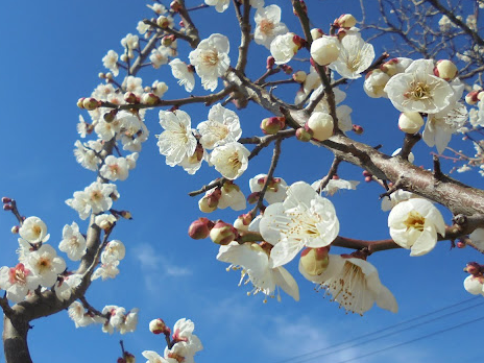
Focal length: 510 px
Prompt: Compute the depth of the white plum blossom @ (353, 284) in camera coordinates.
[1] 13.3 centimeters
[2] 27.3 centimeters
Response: 1

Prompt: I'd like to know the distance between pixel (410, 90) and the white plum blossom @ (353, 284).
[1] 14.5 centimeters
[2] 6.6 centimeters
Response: 2

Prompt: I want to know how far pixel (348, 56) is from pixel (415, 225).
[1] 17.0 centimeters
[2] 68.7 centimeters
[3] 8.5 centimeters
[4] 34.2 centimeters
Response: 3

